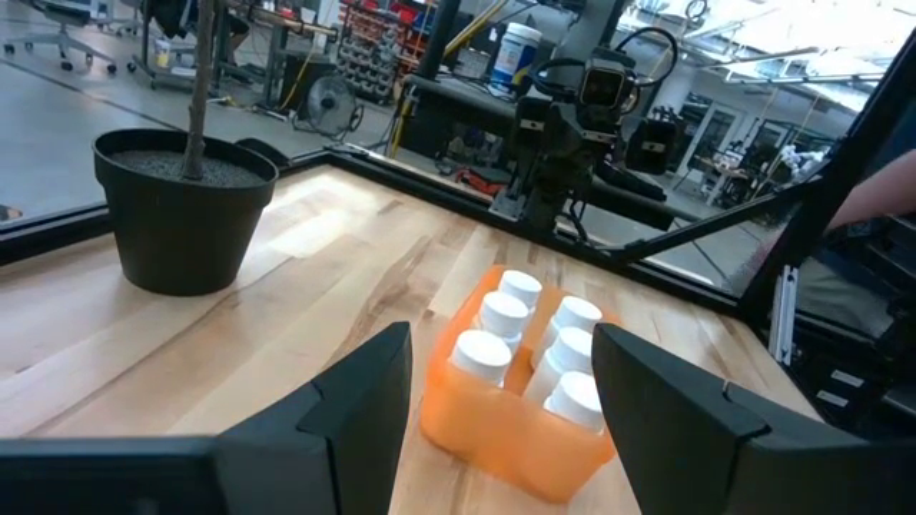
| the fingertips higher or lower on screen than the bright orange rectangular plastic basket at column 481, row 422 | higher |
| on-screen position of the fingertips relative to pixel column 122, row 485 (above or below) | above |
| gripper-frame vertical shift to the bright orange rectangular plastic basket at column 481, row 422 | down: 13.5 centimeters |
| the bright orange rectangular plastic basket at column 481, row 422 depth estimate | 28.5 centimeters |
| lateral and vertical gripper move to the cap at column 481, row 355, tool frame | right: 0.1 centimeters / down: 9.5 centimeters |
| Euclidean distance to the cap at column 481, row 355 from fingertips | 17.9 centimeters |
